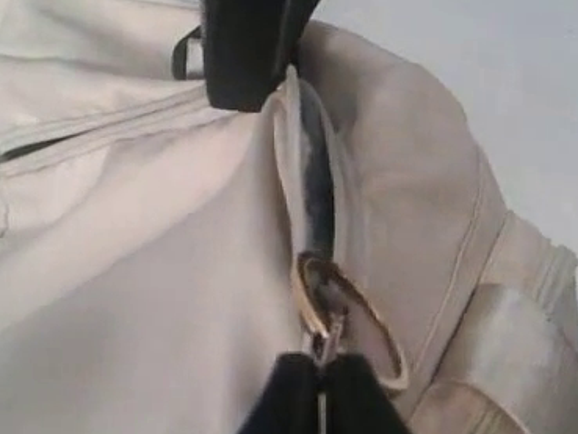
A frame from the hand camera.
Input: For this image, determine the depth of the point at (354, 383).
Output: ~10.4 cm.
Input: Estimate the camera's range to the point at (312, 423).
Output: ~9.5 cm.
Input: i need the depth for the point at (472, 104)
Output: ~54.9 cm.
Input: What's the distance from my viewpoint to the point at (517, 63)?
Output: ~58.1 cm.
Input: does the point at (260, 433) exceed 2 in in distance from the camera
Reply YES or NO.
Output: YES.
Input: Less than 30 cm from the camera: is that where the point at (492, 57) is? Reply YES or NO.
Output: NO.
